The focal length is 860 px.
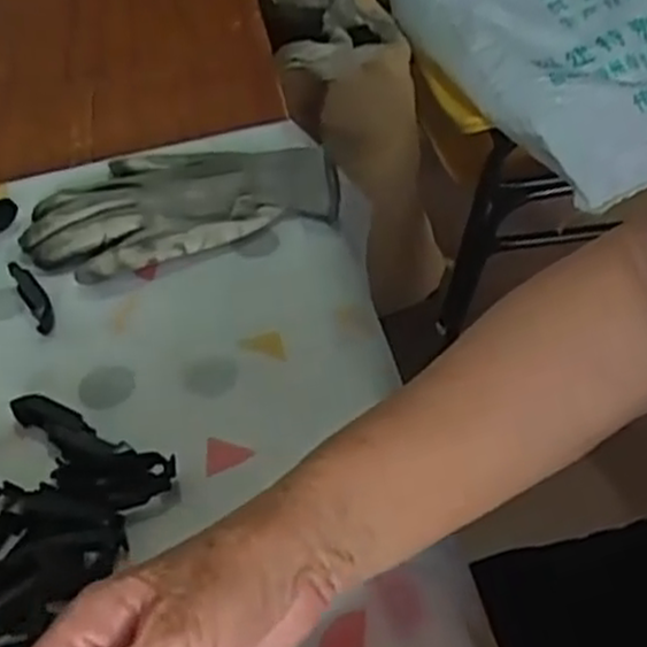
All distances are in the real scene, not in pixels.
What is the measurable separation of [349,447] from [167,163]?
0.331 meters

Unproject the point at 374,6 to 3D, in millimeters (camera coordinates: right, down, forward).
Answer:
(59, -370, 984)

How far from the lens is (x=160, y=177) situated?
0.601 meters

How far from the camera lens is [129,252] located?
1.764ft

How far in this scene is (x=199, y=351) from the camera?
0.522 m

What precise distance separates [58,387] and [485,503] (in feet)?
0.804

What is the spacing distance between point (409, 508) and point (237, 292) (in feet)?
0.796

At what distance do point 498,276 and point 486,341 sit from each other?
74.5cm

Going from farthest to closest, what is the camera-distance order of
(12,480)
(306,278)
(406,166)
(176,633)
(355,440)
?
(406,166) → (306,278) → (12,480) → (355,440) → (176,633)

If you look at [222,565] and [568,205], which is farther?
[568,205]

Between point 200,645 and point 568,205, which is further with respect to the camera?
point 568,205

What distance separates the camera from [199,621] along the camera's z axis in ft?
1.004

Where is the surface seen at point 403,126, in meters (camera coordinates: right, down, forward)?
(0.095, -0.232, 1.006)

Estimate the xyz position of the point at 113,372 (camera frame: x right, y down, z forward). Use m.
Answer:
(-0.122, 0.028, 0.505)

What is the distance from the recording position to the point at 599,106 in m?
0.870

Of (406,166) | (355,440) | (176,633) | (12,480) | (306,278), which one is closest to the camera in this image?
(176,633)

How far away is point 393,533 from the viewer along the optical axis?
356 millimetres

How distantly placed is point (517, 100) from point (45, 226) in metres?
0.565

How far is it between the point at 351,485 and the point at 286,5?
81.0 centimetres

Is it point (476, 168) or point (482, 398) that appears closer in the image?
point (482, 398)

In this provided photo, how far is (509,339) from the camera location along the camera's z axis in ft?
1.288

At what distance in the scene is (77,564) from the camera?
1.319 ft

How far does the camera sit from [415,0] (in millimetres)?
1120
